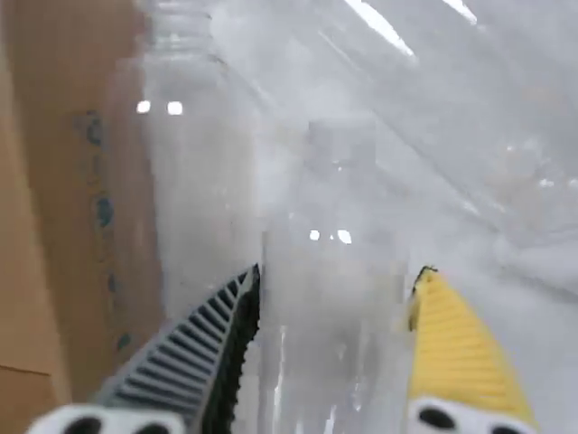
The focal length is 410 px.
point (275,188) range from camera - 15 cm
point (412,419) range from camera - 7 cm
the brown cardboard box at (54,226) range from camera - 11 cm
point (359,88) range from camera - 14 cm
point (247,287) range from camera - 12 cm
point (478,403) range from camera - 8 cm
